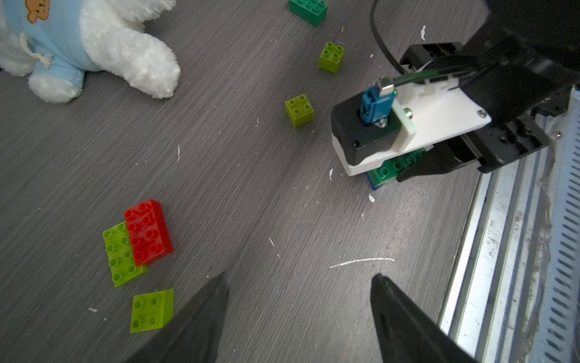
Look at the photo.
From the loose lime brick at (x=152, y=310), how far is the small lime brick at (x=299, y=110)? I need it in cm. about 27.1 centimeters
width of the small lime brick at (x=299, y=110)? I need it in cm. about 3.5 centimeters
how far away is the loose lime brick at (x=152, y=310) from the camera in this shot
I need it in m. about 0.206 meters
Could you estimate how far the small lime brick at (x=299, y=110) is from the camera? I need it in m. about 0.278 meters
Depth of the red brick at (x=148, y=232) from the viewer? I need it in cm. about 22.8 centimeters
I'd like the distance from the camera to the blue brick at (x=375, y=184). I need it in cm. about 22.7 centimeters
